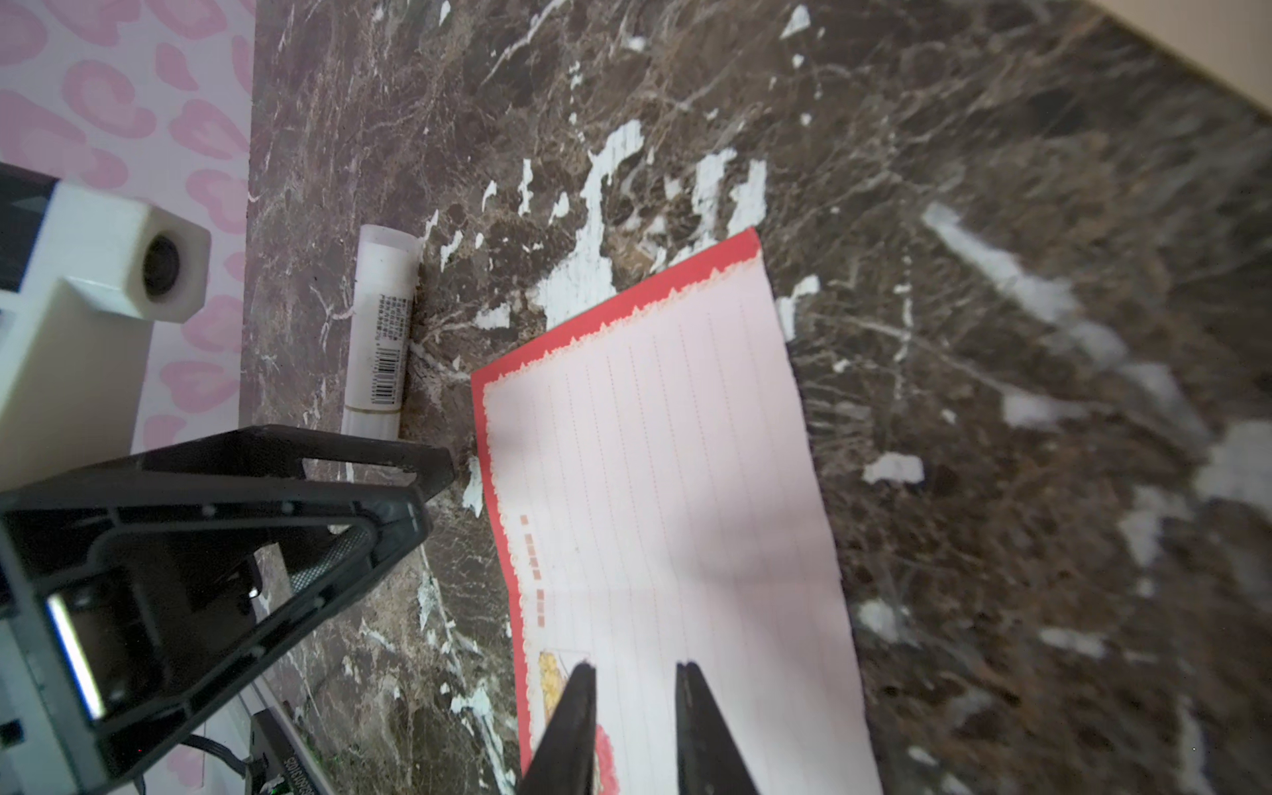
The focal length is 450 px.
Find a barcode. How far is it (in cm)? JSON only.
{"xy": [386, 354], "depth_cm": 21.5}
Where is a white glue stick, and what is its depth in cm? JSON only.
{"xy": [386, 274], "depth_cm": 20.9}
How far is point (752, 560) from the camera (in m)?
0.114
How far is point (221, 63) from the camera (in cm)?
47.8
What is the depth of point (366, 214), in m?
0.266
